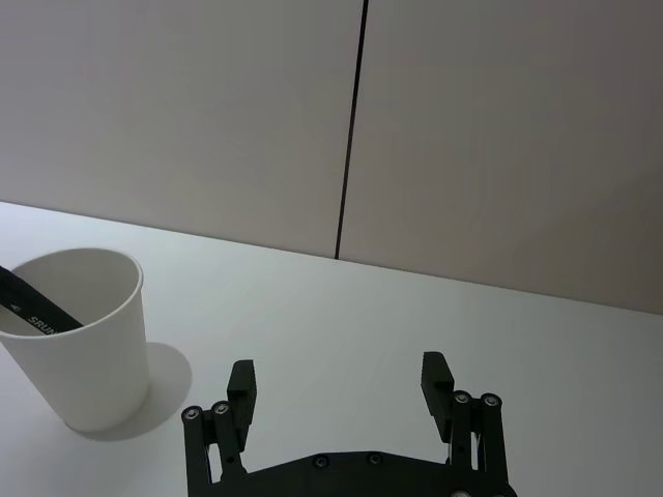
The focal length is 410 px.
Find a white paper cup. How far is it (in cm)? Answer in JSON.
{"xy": [88, 370], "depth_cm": 25.1}
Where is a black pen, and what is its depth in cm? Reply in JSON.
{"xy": [19, 297], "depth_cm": 24.9}
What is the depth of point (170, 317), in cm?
40.0
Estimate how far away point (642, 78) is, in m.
0.330
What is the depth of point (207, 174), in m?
0.462
